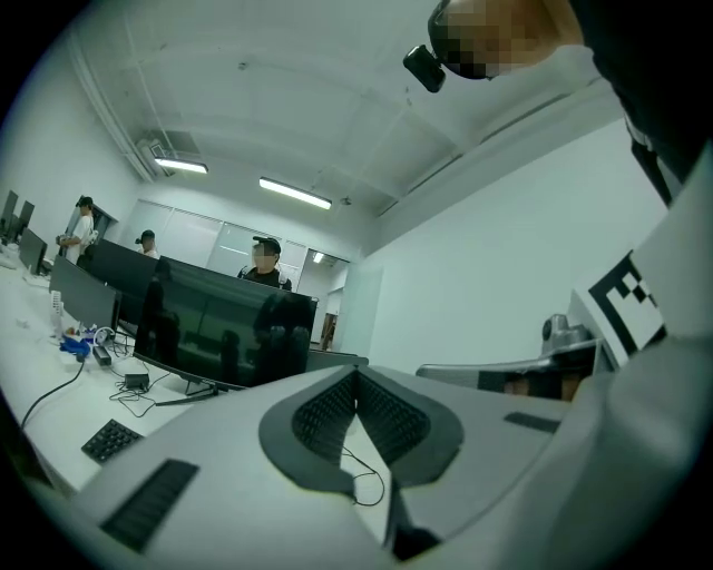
In the actual world, the spot at (478, 325) is how far from the spot at (397, 303)? A rough figure will do. 1.1 meters
How much distance separates the camera from the spot at (359, 236)? A rough figure will do. 3.3 meters
Let me know the depth of the spot at (478, 325). A rough figure will do. 1.1 meters
I want the one farther from the camera, the spot at (407, 322) or the spot at (387, 322). the spot at (387, 322)
what is distance of the spot at (397, 303) to the camera
A rough figure will do. 2.0 meters
For the spot at (446, 166) and the spot at (204, 264), which is farther from the camera? the spot at (204, 264)
I want to know how far the spot at (204, 264) is from the spot at (359, 236). A rough figure will do. 2.9 meters
